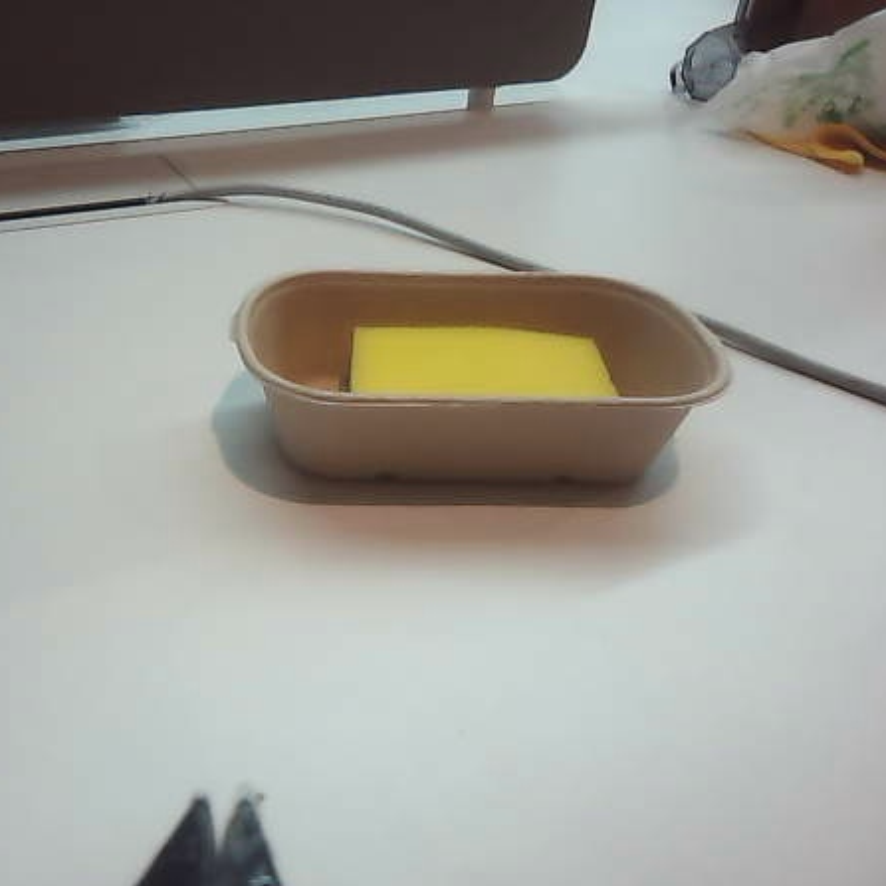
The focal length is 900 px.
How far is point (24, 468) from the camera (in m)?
0.349
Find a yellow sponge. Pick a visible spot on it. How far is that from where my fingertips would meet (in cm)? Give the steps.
Where the fingertips would meet: pixel (224, 838), depth: about 9.5 cm
Yellow sponge: pixel (456, 361), depth: about 36.3 cm
Ahead = object depth - fingertip depth = 36.3 - 9.5 = 26.8 cm
Right of the fingertips: about 6.8 cm
Down from the fingertips: about -8.5 cm
Total distance = sqrt(ahead^2 + right^2 + down^2) = sqrt(26.8^2 + 6.8^2 + (-8.5)^2) = 28.9 cm
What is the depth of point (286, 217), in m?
0.571
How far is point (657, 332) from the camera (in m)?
0.378
